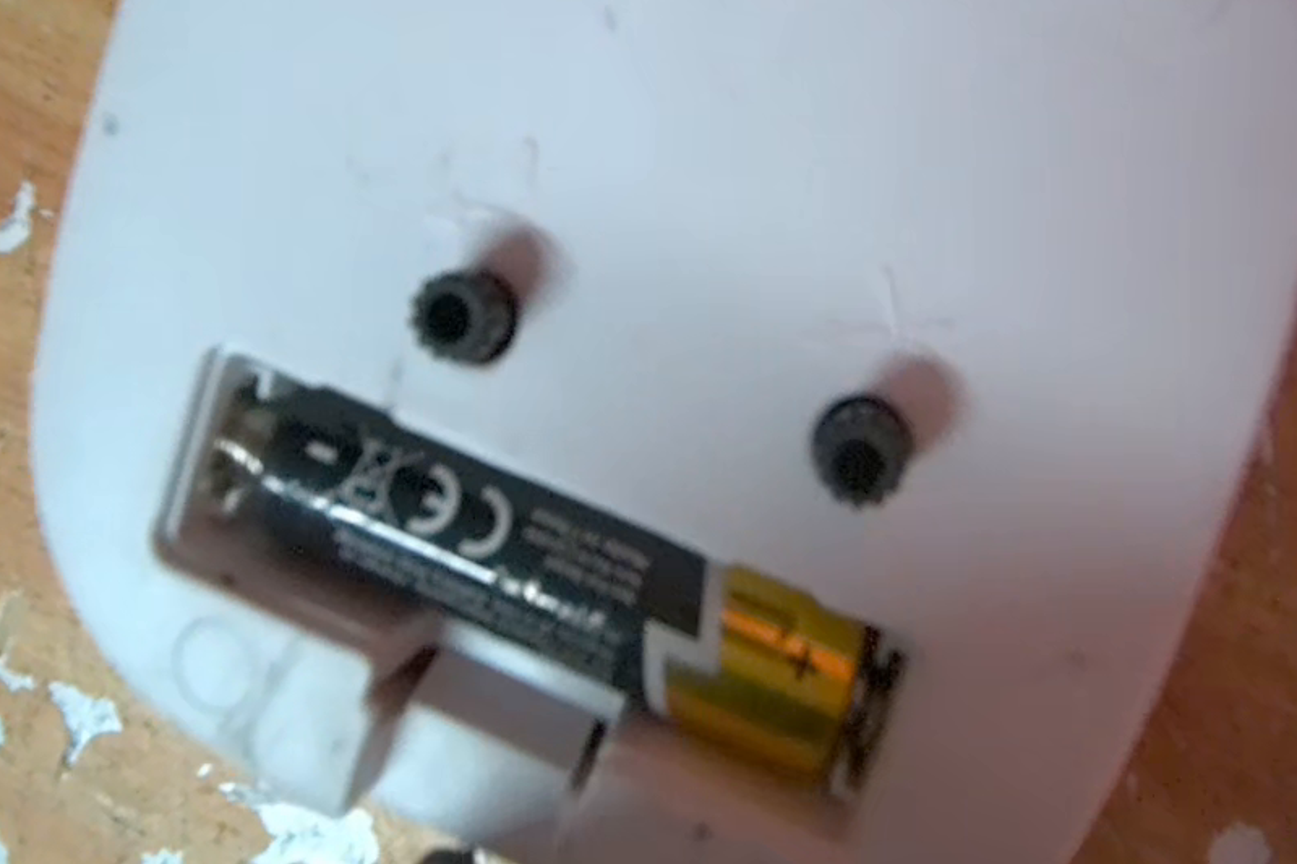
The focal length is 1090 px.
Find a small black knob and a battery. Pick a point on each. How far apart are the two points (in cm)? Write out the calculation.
Small black knob: at (462, 305), depth ≈ 7.8 cm
Battery: at (636, 623), depth ≈ 8.1 cm
Difference in the image plane ≈ 2.5 cm
Depth difference = 8.1 - 7.8 = 0.3 cm
Straight-line distance = sqrt(difference in the image plane^2 + depth difference^2) = sqrt(2.5^2 + 0.3^2) = 2.5 cm
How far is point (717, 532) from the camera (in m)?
0.08
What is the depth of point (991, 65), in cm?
7.5
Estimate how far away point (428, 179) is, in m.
0.08
